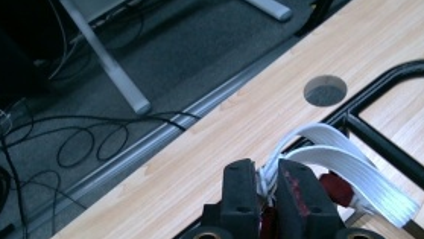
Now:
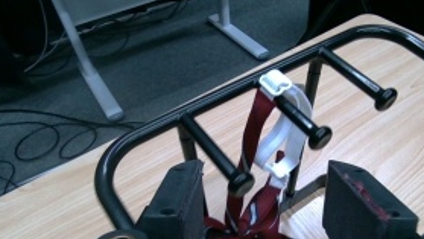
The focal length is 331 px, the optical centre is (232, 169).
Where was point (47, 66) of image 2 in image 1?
[71, 67]
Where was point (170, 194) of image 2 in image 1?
on the gripper
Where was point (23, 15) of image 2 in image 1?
[38, 21]
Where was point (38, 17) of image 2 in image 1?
[53, 19]
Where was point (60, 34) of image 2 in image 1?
[76, 32]
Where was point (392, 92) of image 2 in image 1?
out of view
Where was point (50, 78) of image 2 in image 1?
[76, 79]
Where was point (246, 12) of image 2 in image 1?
out of view
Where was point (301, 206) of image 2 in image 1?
out of view
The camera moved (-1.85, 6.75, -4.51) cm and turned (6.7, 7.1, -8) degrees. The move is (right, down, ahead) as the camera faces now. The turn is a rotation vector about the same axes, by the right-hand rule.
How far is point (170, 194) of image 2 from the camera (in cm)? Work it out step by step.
Match in image 1: it moves with the camera, so can't triangulate
Depth by eye ≈ 8.3 cm
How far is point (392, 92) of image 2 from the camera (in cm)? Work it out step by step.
Match in image 1: out of view, so can't triangulate
Depth by eye ≈ 16.0 cm
